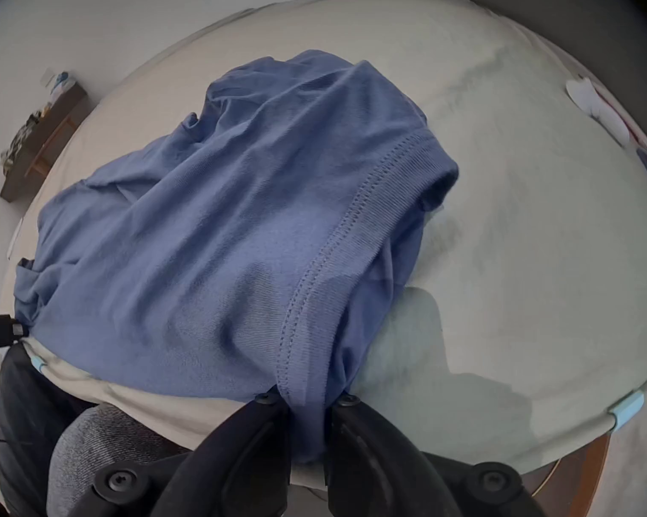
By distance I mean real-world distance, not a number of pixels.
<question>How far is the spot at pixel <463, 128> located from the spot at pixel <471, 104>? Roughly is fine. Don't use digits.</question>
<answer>Five centimetres.</answer>
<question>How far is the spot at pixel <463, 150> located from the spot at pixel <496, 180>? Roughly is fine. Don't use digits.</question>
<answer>Three centimetres.</answer>
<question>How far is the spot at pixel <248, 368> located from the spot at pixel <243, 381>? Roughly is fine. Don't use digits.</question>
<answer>One centimetre.</answer>
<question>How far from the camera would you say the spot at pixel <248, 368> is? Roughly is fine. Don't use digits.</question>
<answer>Eleven centimetres.</answer>
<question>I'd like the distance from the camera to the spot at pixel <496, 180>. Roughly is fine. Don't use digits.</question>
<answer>Thirteen centimetres.</answer>
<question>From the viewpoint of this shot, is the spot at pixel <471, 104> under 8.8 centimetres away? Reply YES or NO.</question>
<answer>NO.</answer>
